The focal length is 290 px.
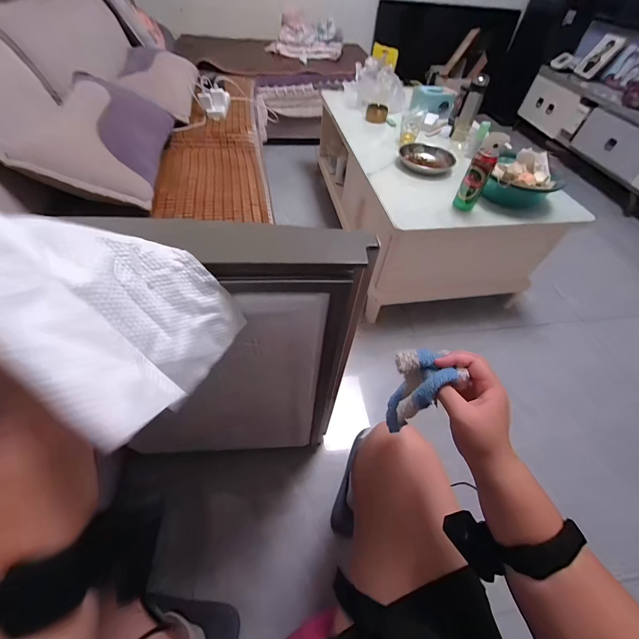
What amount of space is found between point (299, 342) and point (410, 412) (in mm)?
163

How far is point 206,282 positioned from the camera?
288mm

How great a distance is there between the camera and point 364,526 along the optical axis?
0.46 metres

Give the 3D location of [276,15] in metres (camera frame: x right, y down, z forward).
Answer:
(-0.287, -2.048, 1.980)

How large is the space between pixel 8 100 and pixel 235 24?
2.01 meters

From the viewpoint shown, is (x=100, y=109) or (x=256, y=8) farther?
(x=256, y=8)

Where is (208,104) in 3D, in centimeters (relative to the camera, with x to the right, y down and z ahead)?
(-46.9, -90.6, 123.6)

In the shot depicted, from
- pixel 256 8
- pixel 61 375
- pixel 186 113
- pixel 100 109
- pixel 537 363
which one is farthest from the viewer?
pixel 256 8

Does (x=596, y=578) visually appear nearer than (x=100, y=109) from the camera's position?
Yes

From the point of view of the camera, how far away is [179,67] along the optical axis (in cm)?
126.1

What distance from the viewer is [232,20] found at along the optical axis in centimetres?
199.7

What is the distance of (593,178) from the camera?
2.06 m

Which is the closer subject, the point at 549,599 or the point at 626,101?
the point at 549,599

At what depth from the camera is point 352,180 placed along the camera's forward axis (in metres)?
1.18

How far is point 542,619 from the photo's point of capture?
27.1cm

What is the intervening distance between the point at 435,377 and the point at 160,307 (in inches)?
11.11

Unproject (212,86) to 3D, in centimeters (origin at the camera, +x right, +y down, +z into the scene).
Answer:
(-45.3, -99.0, 124.5)

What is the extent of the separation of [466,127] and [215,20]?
6.520 feet

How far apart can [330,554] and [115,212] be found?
1034 millimetres

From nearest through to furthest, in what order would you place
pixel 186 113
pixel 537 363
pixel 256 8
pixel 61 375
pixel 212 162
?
pixel 61 375, pixel 212 162, pixel 186 113, pixel 537 363, pixel 256 8

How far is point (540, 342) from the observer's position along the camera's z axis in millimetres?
1352

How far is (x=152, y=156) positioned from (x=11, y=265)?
0.96m

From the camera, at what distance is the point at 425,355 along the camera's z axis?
13.22 inches
